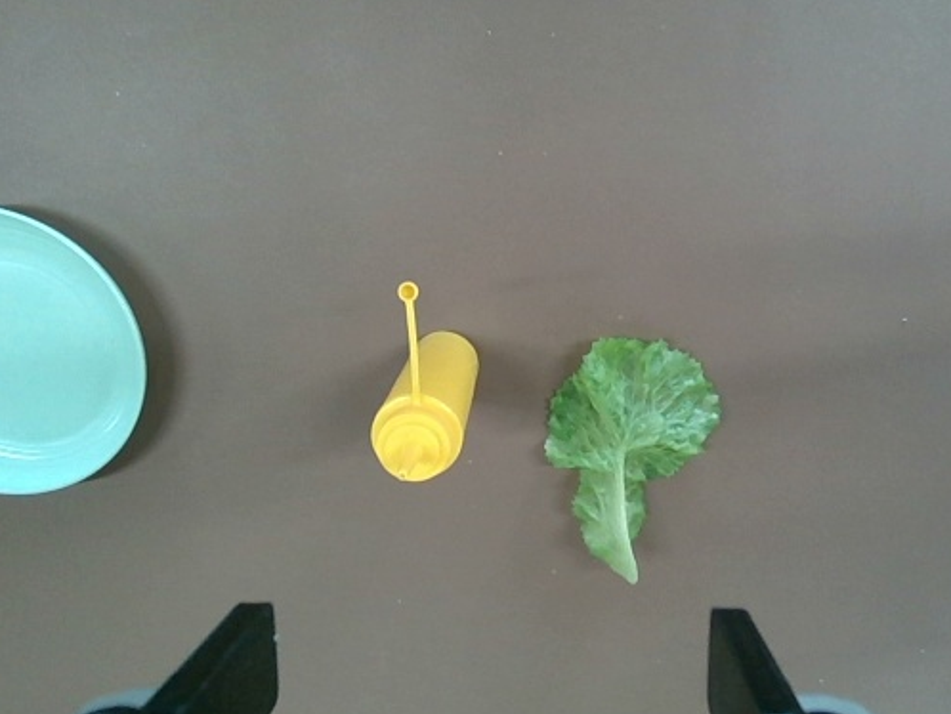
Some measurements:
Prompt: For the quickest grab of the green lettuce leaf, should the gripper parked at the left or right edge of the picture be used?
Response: right

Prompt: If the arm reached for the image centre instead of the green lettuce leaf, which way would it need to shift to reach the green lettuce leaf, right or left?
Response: right

